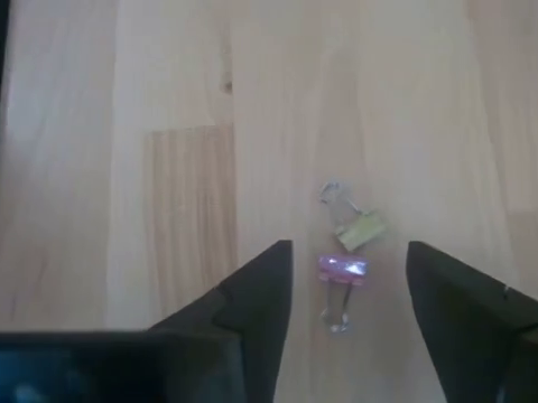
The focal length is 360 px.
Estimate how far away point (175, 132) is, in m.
0.132
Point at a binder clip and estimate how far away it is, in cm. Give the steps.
Location: (342, 269)
Opposite edges: (342, 255), (342, 331)
Span in pixels = 331 - 255 = 76 px
Actual span ≈ 2.4 cm
Distance = focal length · actual span / span in pixels = 360 · 2.4 / 76 = 11.4 cm
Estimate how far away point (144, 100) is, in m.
0.135
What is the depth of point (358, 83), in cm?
13.3
